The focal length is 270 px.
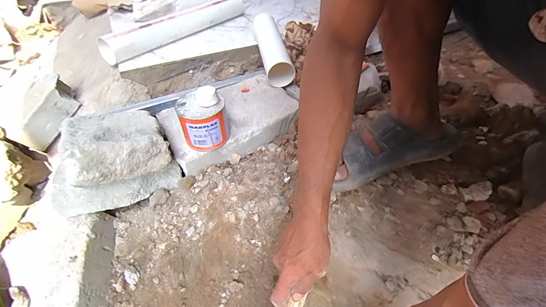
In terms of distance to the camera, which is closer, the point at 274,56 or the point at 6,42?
the point at 274,56

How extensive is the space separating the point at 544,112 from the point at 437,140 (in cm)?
27.5

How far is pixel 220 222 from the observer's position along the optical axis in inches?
19.92

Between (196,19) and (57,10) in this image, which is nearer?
(196,19)

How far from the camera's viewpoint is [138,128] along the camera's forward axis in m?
0.52

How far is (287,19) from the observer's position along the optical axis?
107.5cm

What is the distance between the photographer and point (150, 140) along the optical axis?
1.556ft

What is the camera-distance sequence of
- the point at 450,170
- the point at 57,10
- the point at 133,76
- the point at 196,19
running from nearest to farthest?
the point at 450,170 < the point at 133,76 < the point at 196,19 < the point at 57,10

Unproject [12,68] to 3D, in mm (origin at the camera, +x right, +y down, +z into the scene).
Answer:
(-1178, -386, 1205)

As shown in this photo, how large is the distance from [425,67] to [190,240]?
503 millimetres

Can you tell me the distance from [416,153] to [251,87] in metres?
0.44

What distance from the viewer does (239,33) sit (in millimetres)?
952

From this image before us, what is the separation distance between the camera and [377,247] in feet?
1.48

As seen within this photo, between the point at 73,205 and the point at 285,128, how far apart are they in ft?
1.52

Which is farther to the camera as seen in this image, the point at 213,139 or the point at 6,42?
the point at 6,42

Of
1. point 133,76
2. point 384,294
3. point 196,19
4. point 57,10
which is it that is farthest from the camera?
point 57,10

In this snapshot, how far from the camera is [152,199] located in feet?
1.81

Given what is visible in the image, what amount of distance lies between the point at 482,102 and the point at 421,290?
50.5cm

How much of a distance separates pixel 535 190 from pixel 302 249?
0.37 meters

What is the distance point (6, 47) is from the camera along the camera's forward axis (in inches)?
49.30

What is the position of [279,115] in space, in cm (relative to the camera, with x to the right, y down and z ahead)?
(1.5, -9.2, 64.2)

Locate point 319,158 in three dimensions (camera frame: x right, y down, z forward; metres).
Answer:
(0.061, 0.007, 0.350)

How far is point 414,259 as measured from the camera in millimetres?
423
